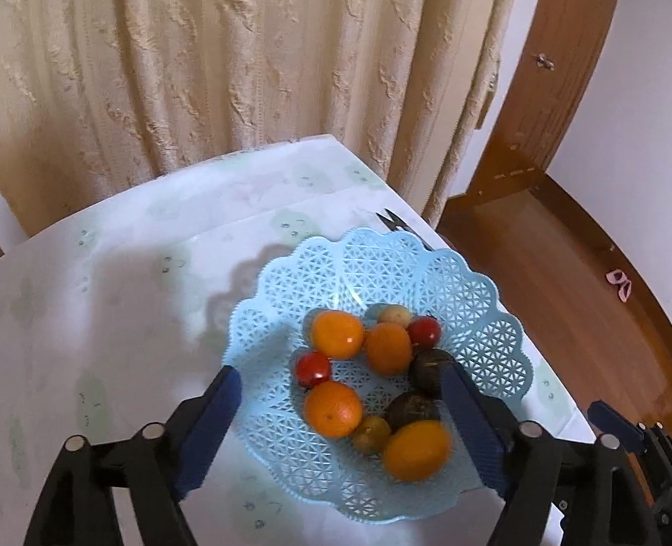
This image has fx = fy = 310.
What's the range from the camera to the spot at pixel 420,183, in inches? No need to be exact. I'd say 35 in.
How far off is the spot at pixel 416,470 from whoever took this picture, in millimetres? 151 mm.
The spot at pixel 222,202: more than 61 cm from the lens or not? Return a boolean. False
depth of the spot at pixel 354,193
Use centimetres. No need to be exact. The camera is 37 cm from the spot at pixel 354,193.
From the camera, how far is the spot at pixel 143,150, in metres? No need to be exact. About 0.51 m from the camera.
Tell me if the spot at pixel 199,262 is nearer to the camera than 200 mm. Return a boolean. False
